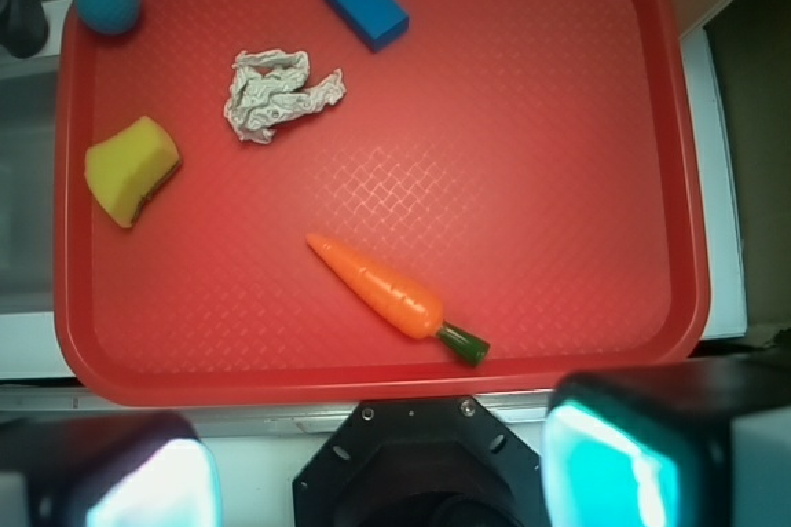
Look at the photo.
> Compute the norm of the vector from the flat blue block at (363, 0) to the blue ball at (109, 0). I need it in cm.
The Euclidean distance from the flat blue block to the blue ball measures 16.2 cm.
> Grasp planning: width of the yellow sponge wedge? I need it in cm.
In reality, the yellow sponge wedge is 5.8 cm wide.
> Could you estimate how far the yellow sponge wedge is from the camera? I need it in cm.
The distance between the lens and the yellow sponge wedge is 26.1 cm.
